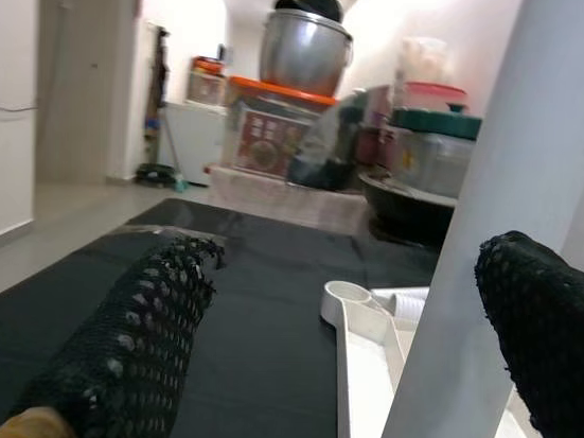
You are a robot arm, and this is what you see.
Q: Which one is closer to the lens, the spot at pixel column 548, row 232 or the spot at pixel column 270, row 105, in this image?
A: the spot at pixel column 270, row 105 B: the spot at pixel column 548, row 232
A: B
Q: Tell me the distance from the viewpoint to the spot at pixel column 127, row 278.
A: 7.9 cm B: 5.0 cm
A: A
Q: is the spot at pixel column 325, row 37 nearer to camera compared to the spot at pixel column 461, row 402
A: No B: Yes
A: A
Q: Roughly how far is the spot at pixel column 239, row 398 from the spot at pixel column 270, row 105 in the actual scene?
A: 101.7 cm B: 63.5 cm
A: A
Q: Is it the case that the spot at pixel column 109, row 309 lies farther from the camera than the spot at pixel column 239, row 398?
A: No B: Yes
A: A
